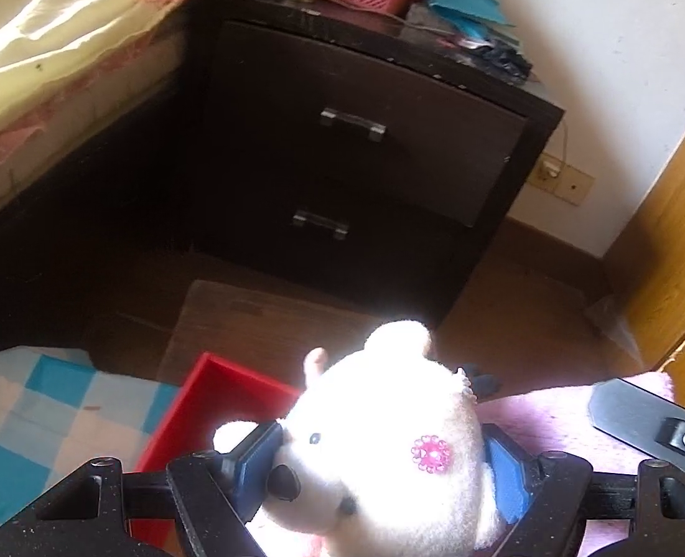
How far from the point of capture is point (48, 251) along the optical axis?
451 millimetres

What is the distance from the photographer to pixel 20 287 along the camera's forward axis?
404 millimetres

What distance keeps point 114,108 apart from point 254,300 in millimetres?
312

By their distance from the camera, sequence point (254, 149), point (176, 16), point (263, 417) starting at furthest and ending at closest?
point (254, 149) > point (176, 16) > point (263, 417)

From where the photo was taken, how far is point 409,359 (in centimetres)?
14.0

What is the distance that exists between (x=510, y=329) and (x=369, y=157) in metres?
0.525

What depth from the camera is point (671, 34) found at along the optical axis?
29.64 inches

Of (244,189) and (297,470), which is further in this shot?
(244,189)

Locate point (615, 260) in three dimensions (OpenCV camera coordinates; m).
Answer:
(0.707, -0.062, 1.064)

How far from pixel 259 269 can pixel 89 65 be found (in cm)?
51.4

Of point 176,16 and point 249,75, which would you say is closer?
point 176,16

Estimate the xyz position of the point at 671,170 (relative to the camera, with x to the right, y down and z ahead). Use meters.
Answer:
(0.784, -0.286, 0.900)

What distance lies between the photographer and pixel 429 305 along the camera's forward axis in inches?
32.62

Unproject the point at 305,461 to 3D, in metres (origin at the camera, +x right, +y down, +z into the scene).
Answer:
(-0.011, 0.049, 0.119)

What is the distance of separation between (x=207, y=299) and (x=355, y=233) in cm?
35.6

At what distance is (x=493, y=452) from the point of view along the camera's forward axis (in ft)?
0.393

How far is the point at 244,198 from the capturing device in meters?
0.759

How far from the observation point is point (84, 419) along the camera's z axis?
0.305 meters

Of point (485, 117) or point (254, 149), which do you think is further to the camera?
point (254, 149)

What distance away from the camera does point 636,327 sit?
891 mm

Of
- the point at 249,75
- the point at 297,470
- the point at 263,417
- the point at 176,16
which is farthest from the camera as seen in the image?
the point at 249,75

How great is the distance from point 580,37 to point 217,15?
749mm

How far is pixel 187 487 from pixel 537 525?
0.066 meters
